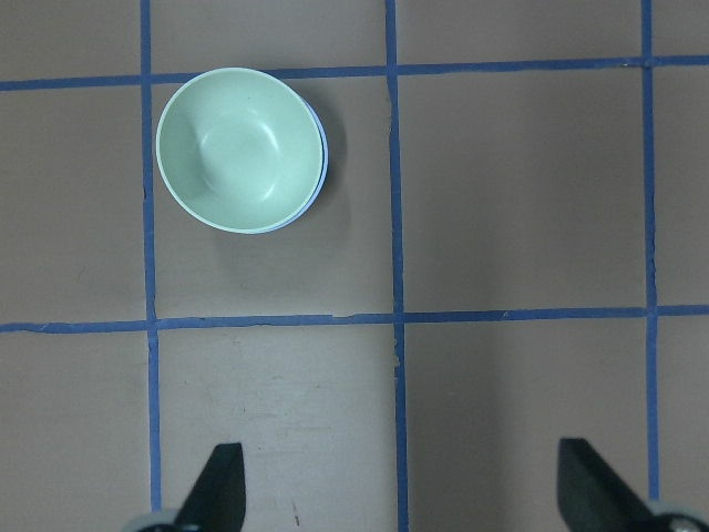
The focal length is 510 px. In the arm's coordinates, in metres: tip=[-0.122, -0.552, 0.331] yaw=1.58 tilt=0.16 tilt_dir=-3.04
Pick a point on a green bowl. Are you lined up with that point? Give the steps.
Green bowl: pixel (239, 144)
Going straight down, the gripper lands at: (379, 344)
Gap right in the image: about -0.129 m
Gap up in the image: about 0.194 m
Image right, in the arm's axes = (cos(yaw), sin(yaw)) = (cos(1.58), sin(1.58)) = (-0.009, 1.000)
Image up, in the arm's axes = (-sin(yaw), cos(yaw)) = (-1.000, -0.009)
Move = gap right * image right + gap up * image up = -0.129 * (-0.009, 1.000) + 0.194 * (-1.000, -0.009) = (-0.193, -0.131) m
Target = tip + move = (-0.122, -0.552) + (-0.193, -0.131) = (-0.315, -0.683) m
Distance to move = sqrt((-0.193)^2 + (-0.131)^2) = 0.233 m
Lined up (within 0.02 m)? 0.233 >= 0.02, so no
